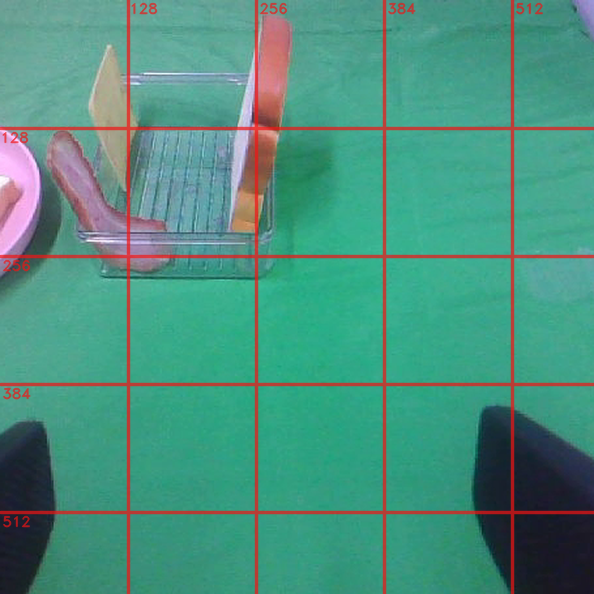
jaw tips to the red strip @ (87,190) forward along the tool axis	33.6 cm
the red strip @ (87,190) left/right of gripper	Left
